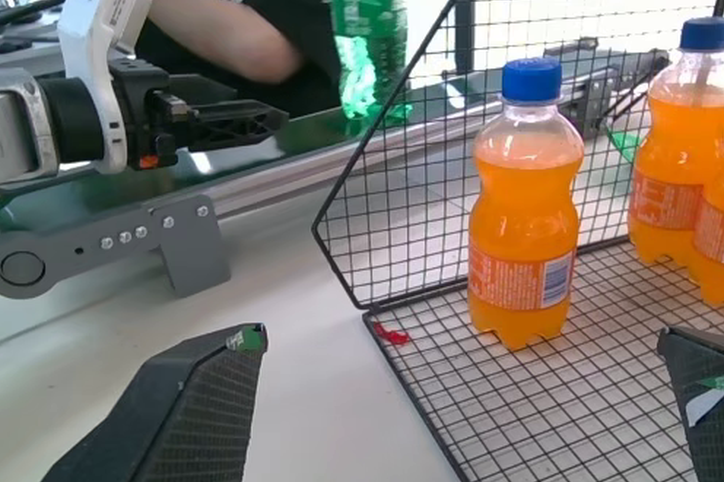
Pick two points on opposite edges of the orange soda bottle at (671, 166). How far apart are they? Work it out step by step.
Actual span ≈ 15.7 cm
Edges: (643, 260), (717, 18)
Apparent span = √((717 − 643)² + (260 − 18)²) = 253 px
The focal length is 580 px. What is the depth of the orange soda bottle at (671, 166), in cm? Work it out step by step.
Distance from the camera = focal length × actual span ÷ apparent span = 580 × 15.7 ÷ 253 = 36.0 cm
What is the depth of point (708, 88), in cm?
34.8
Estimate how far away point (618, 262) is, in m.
0.416
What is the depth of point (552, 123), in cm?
28.5
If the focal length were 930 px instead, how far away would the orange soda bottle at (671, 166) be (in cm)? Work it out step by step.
Distance from the camera = focal length × actual span ÷ apparent span = 930 × 15.7 ÷ 253 = 57.7 cm
